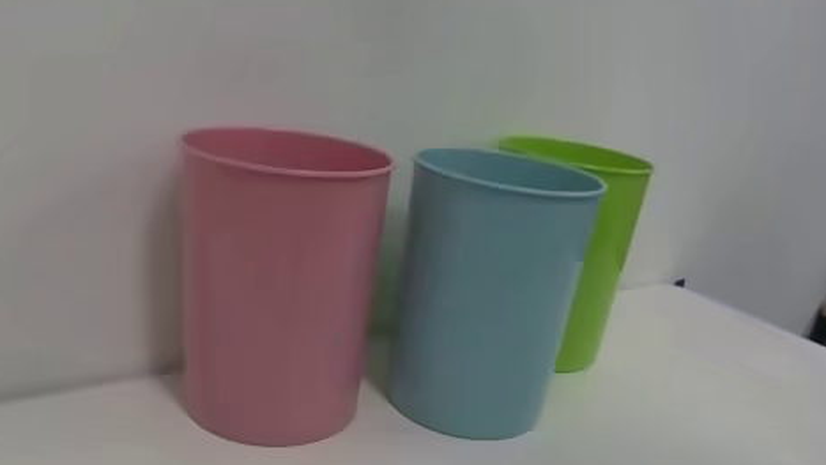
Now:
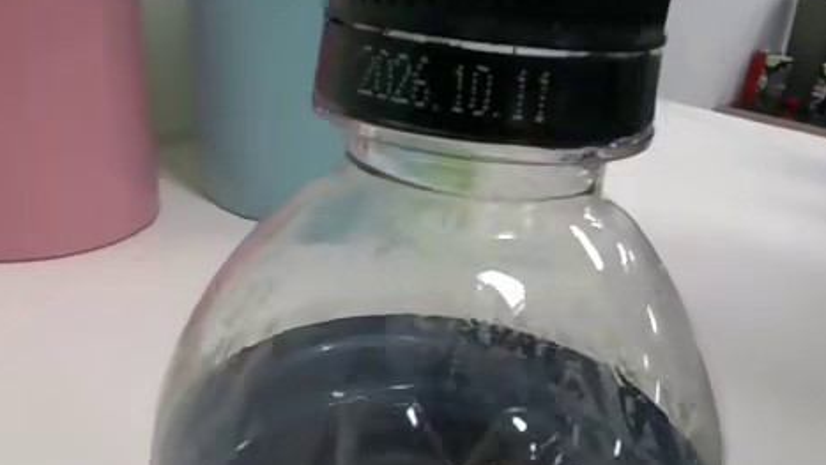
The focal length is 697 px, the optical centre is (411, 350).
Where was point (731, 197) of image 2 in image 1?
[801, 444]
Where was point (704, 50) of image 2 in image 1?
[811, 259]
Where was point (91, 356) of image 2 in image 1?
out of view
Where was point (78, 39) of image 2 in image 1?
[339, 315]
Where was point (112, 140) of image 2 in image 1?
[342, 372]
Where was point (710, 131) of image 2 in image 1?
[797, 365]
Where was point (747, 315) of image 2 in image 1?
out of view
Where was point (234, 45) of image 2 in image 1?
[433, 314]
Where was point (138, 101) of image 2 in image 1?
[362, 344]
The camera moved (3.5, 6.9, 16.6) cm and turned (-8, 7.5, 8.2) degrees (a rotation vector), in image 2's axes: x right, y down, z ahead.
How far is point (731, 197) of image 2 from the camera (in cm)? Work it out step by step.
In image 1: (801, 444)
Lens distortion: small
Without the rotation = (801, 444) rotated by (8, -7.5, -8.2) degrees = (690, 297)
Shift in y = 297 - 197 = 100 px
Pixels from centre = 297 - 350 = -53 px
Depth = (focal length * move down - pixels from centre * move ahead) / shift = (697 * 6.9 - (-53) * 16.6) / 100 = (4809.3 - (-879.8)) / 100 = 5689.1 / 100 = 56.9 cm
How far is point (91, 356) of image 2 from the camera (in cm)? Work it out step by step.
In image 1: out of view, so can't triangulate
Depth by eye ~ 30.7 cm
